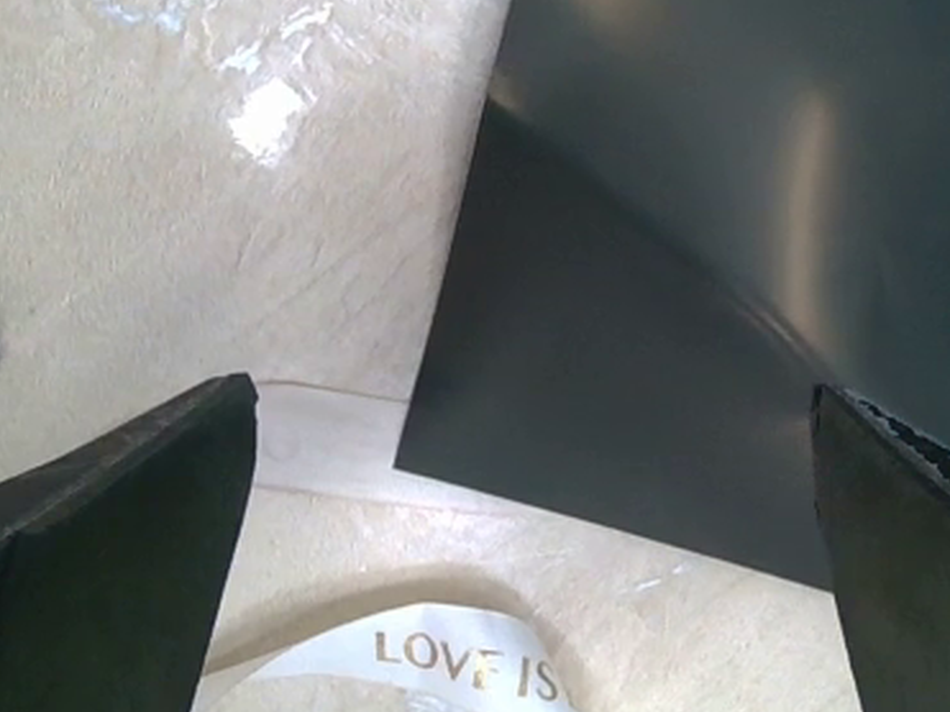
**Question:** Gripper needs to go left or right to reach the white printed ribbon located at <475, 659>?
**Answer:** Left

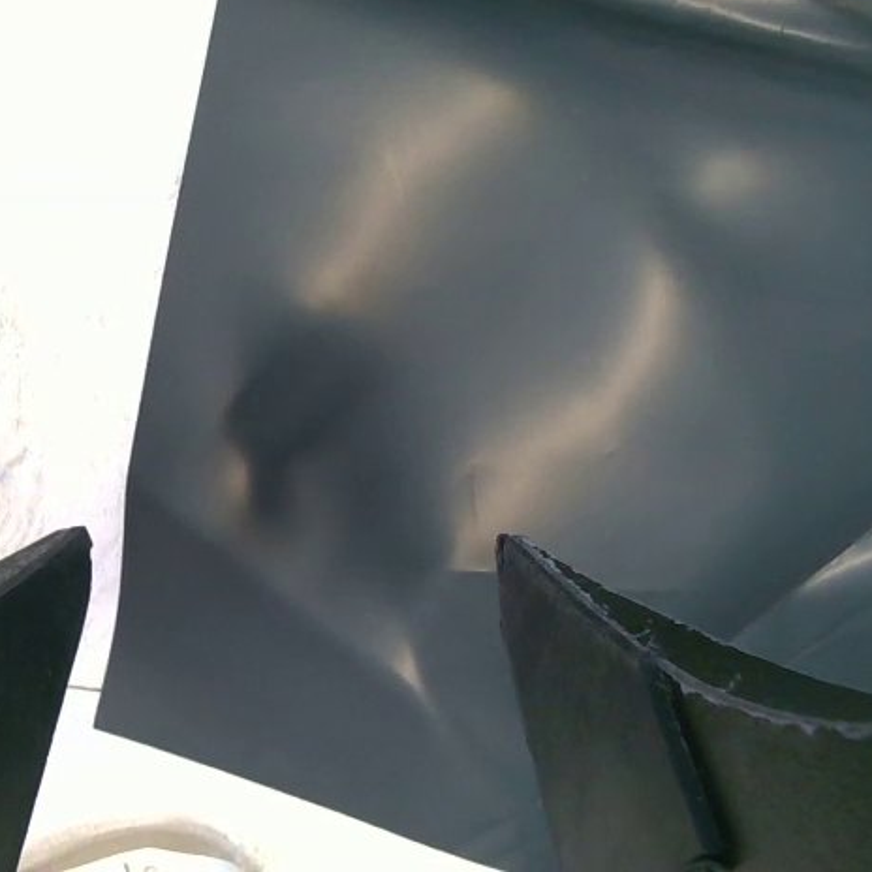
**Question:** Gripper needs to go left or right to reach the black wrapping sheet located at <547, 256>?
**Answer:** Right

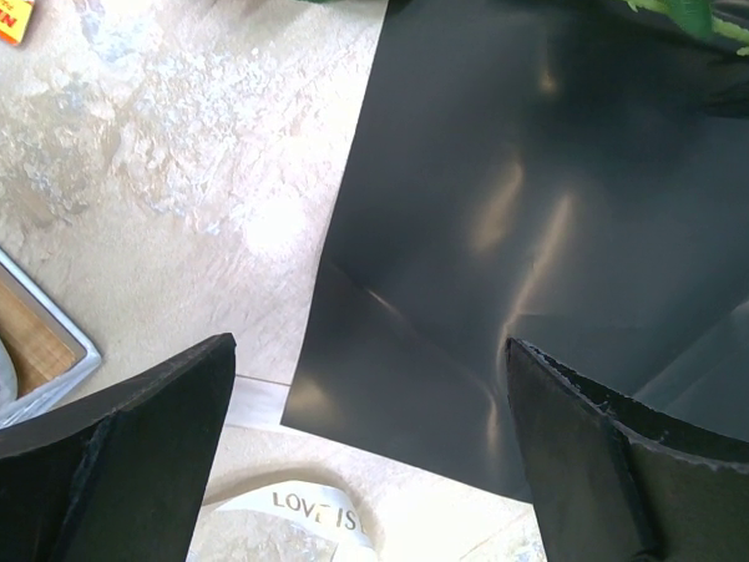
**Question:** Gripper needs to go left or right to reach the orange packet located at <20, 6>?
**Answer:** Left

